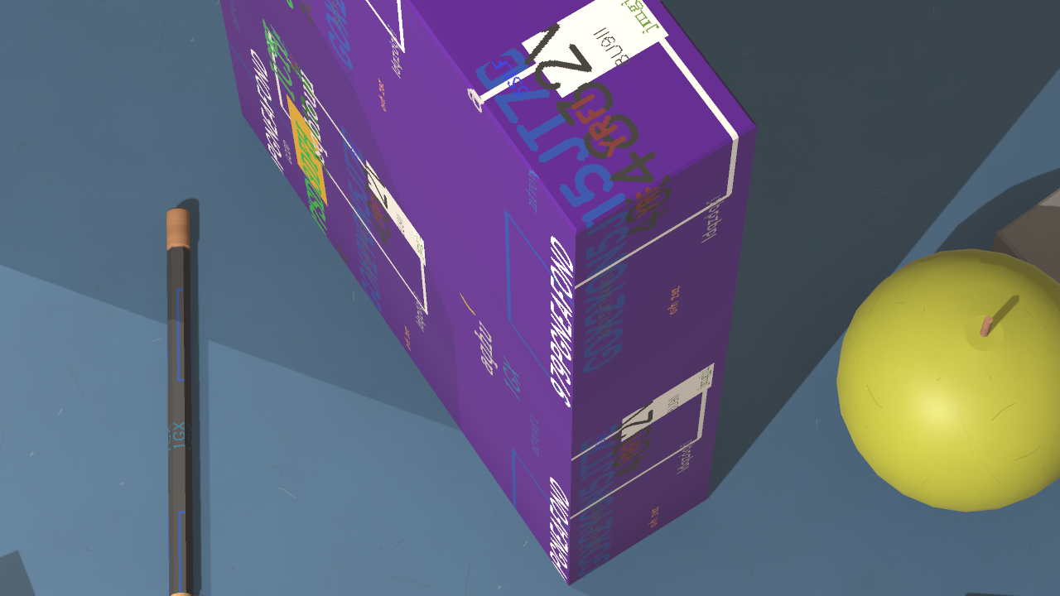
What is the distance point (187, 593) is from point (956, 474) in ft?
0.783

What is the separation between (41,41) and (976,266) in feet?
1.071

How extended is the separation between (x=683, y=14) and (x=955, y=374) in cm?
19.1

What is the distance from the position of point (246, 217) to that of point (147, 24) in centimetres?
8.0

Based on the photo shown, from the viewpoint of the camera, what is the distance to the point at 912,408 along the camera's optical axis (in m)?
0.941

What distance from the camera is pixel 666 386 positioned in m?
0.880

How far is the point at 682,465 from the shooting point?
0.952 meters

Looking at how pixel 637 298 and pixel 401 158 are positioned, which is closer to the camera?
pixel 637 298

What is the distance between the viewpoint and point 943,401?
93.7 centimetres

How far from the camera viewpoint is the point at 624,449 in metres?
0.905

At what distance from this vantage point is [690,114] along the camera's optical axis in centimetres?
75.8

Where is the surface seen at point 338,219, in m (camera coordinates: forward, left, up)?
(1.001, 0.060, 0.025)

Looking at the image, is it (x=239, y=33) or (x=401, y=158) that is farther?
(x=239, y=33)

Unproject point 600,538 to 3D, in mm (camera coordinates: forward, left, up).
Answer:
(964, -22, -73)

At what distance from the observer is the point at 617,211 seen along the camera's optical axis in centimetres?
74.9

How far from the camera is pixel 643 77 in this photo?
2.499 ft

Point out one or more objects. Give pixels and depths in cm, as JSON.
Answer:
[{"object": "box", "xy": [527, 229], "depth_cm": 78.6}]

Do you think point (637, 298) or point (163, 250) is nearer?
point (637, 298)
